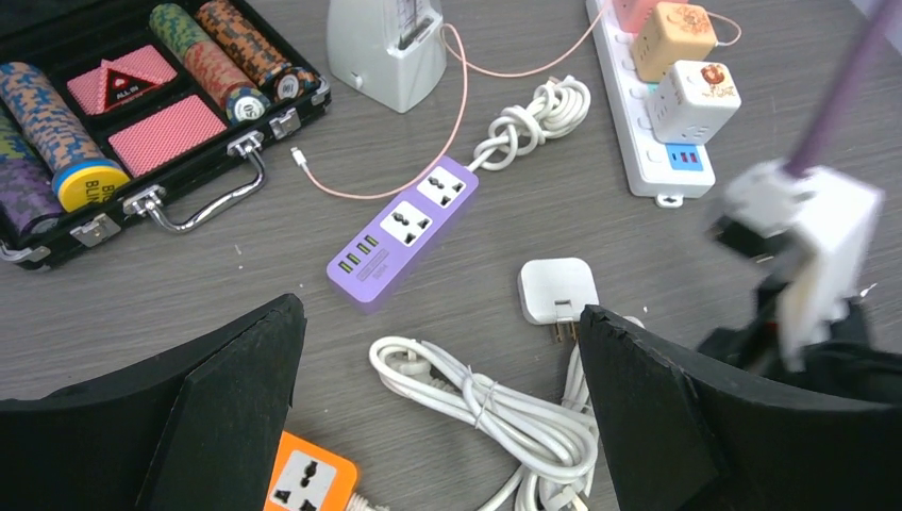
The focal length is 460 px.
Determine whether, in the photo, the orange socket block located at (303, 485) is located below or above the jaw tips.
Below
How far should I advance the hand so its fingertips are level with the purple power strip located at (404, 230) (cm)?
18.8
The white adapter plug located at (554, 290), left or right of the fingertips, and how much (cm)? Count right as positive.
9.4
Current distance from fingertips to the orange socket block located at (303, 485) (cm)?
22.5
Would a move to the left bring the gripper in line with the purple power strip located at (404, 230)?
Yes
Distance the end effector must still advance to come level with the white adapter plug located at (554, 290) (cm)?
15.2
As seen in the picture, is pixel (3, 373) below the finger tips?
Yes
